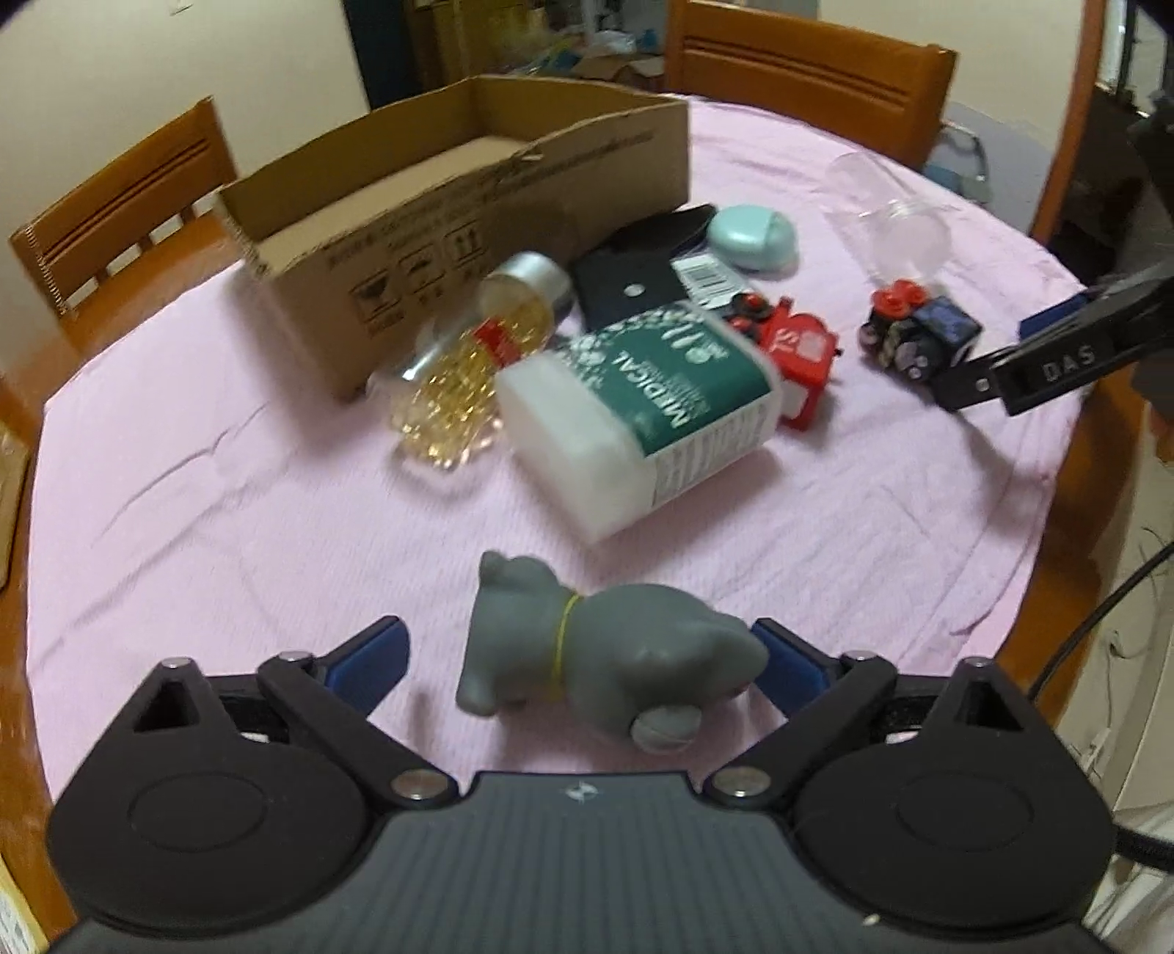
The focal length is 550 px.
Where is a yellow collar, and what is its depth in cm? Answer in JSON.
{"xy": [560, 635], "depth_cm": 12.4}
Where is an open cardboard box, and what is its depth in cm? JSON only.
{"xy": [456, 221], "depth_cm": 21.3}
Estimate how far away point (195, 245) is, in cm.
40.5
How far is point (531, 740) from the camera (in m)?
0.145
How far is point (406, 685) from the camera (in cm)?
15.7
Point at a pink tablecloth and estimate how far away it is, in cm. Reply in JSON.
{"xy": [221, 514], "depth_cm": 20.2}
